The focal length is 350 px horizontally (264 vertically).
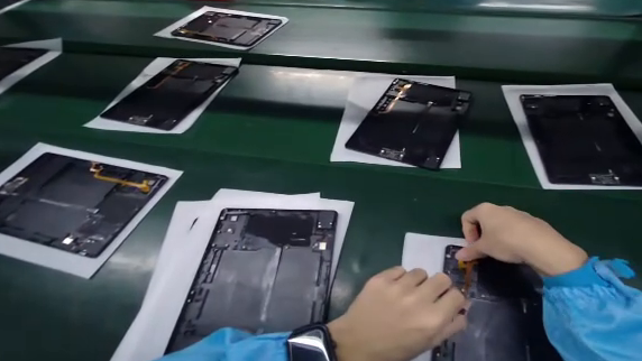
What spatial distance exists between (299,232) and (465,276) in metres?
0.20

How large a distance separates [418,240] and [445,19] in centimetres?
78.3

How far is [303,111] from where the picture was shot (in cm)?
61.0

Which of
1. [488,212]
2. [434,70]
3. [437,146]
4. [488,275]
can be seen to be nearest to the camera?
[488,212]

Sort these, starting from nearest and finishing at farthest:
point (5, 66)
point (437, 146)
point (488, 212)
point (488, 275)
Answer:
point (488, 212) < point (488, 275) < point (437, 146) < point (5, 66)

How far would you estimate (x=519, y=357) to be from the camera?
1.192ft

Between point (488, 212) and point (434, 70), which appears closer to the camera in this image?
point (488, 212)

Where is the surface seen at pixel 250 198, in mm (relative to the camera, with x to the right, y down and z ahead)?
(-92, 28, 512)

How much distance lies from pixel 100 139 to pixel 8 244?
0.22 metres

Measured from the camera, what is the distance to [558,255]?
0.30 metres

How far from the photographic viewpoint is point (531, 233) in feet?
1.06

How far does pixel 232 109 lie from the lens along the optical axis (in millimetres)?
641

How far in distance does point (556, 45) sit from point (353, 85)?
554mm

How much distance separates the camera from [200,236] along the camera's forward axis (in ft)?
1.61

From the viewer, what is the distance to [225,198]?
0.52m

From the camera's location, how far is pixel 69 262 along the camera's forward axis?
0.51 metres

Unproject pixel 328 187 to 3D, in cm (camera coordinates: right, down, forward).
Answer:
(1.5, 1.0, 50.7)

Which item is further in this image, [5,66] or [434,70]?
[5,66]

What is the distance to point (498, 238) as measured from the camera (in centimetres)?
33.7

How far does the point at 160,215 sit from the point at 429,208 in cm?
36.5

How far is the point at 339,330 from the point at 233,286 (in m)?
0.16

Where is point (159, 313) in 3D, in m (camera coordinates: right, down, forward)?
(-0.169, 0.184, 0.446)
